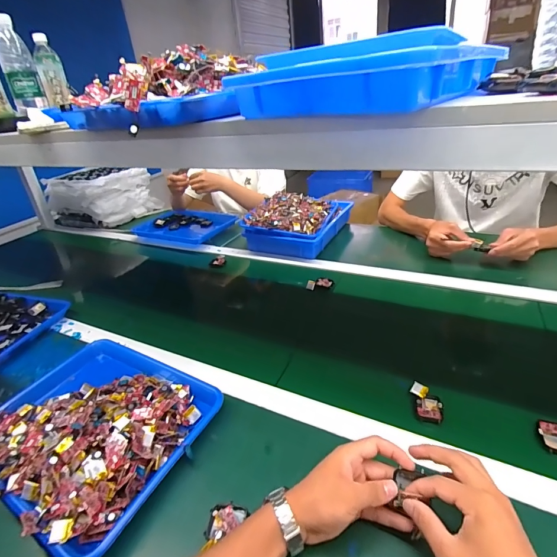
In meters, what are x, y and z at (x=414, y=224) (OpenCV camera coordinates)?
(0.389, -0.160, 0.963)

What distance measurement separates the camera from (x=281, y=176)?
48.46 inches

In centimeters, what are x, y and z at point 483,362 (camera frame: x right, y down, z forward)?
(60.7, 24.1, 103.6)

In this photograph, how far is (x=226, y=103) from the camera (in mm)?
399

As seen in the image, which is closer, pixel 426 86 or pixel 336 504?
pixel 426 86

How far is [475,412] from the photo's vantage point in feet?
1.61

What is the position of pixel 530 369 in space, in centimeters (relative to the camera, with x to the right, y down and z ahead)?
(74.2, 26.1, 103.3)

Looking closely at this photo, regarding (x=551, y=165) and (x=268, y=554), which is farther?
(x=268, y=554)

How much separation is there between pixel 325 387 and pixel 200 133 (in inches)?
17.62

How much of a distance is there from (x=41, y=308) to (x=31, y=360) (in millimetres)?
159

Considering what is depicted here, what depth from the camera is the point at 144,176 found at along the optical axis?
1335mm

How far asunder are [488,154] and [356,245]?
29.15 inches

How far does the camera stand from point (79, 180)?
1.23 metres

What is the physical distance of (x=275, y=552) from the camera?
35.0 centimetres

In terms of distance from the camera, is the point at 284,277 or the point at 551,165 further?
the point at 284,277

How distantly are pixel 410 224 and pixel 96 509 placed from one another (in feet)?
3.02

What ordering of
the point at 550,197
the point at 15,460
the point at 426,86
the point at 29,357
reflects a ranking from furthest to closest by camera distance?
the point at 550,197
the point at 29,357
the point at 15,460
the point at 426,86

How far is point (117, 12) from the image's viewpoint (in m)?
1.85

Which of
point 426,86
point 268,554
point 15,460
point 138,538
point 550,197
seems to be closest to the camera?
point 426,86

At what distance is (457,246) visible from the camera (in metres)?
0.81

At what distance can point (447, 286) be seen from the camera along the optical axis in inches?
31.34

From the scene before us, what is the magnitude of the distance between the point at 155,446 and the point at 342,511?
10.10 inches

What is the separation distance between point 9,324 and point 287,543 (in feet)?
2.51
